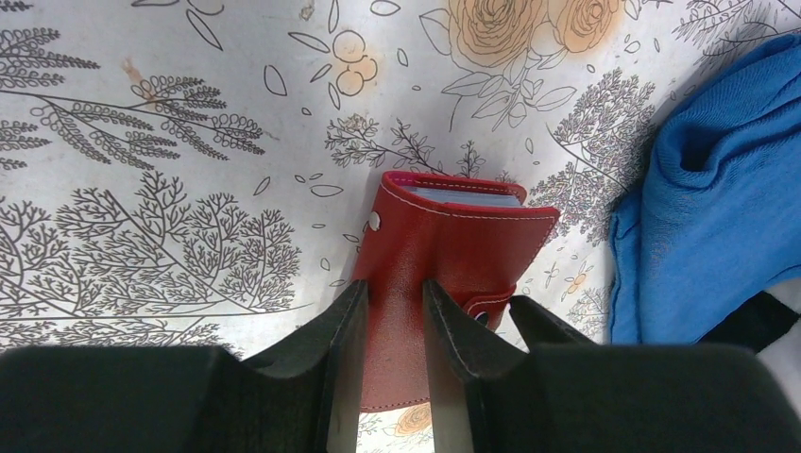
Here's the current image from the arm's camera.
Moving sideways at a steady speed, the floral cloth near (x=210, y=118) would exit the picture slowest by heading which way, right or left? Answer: right
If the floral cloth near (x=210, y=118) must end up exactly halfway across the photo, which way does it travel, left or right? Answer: right
